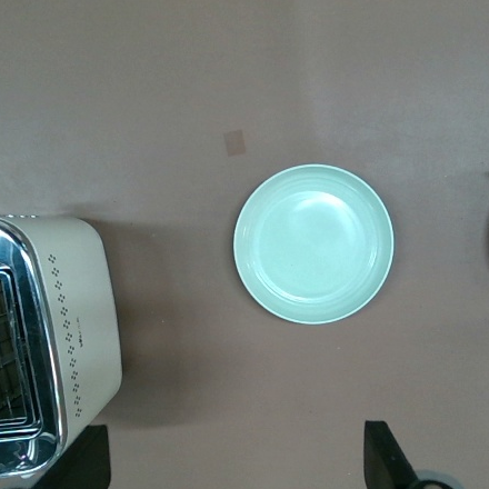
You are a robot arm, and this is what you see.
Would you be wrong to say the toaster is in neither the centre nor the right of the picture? no
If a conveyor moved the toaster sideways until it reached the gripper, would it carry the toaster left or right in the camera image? right
